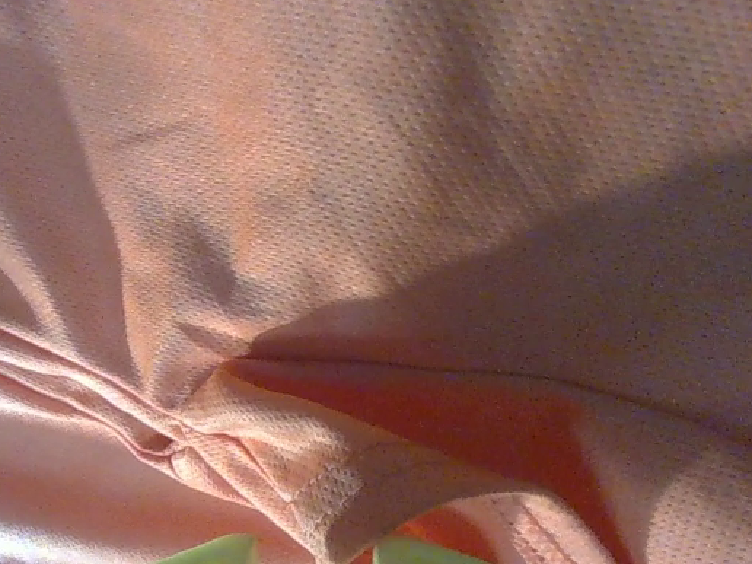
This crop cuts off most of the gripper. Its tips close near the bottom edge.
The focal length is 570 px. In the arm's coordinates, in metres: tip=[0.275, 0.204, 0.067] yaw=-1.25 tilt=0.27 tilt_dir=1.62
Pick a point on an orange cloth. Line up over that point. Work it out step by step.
Orange cloth: at (351, 264)
Spot straight below the gripper: (324, 538)
Offset right in the picture ~ 0.000 m
Offset up in the picture ~ 0.042 m
Picture right, in the arm's axes = (cos(yaw), sin(yaw)) = (cos(-1.25), sin(-1.25)) = (0.315, -0.949)
Picture up, in the arm's axes = (-sin(yaw), cos(yaw)) = (0.949, 0.315)
Move = offset right * picture right + offset up * picture up = 0.000 * (0.315, -0.949) + 0.042 * (0.949, 0.315) = (0.040, 0.013) m
Target = tip + move = (0.275, 0.204) + (0.040, 0.013) = (0.315, 0.217) m
Length of the move = sqrt(0.040**2 + 0.013**2) = 0.042 m
Lined up before the move (within 0.02 m)? 0.042 >= 0.02, so no
